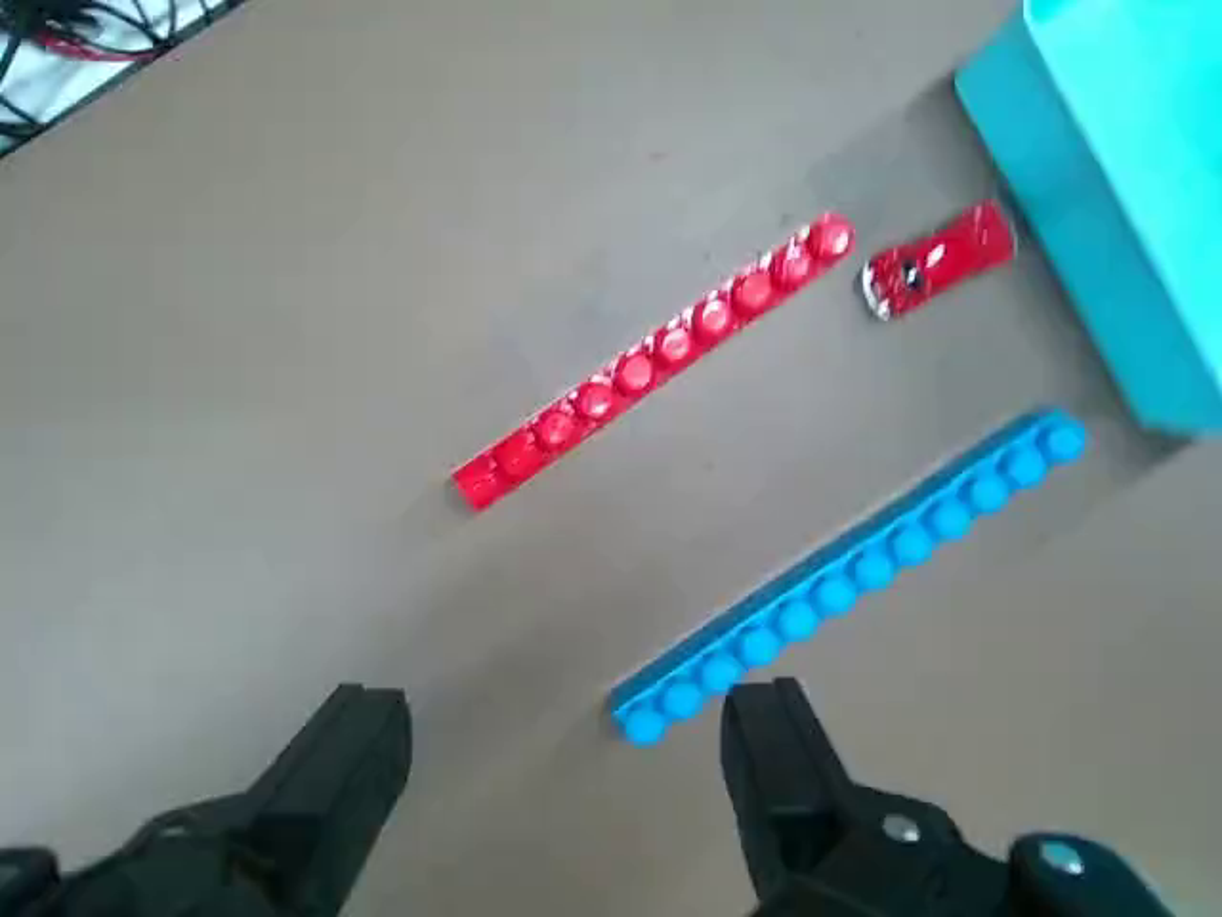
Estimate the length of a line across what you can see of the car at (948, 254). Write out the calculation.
Physical size ≈ 10.2 cm
Opposite edges: (866, 297), (1008, 224)
Size in pixels = sqrt((1008 - 866)^2 + (297 - 224)^2) = 160 px
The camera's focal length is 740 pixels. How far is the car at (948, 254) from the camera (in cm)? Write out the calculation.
Depth = focal length * physical size / size in pixels = 740 * 10.2 / 160 = 47.2 cm
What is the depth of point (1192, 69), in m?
0.478
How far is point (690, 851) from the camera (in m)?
0.561
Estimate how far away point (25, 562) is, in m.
0.507
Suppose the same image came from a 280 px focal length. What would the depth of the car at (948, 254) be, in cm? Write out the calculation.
Depth = focal length * physical size / size in pixels = 280 * 10.2 / 160 = 17.9 cm
